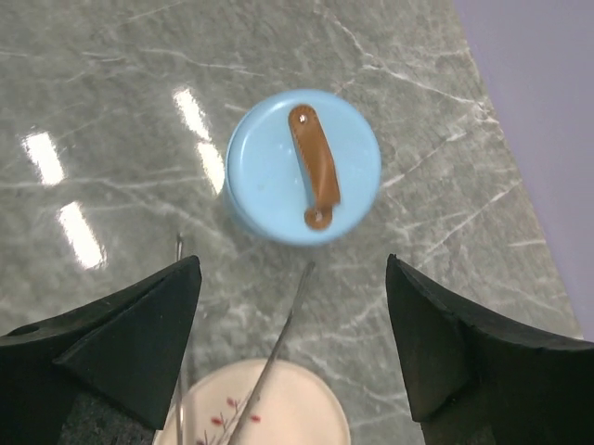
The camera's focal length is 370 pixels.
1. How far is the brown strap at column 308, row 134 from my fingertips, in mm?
114 millimetres
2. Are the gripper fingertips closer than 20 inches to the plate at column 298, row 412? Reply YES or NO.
YES
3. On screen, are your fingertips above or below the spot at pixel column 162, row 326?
above
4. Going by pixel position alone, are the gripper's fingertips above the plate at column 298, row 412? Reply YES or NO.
YES
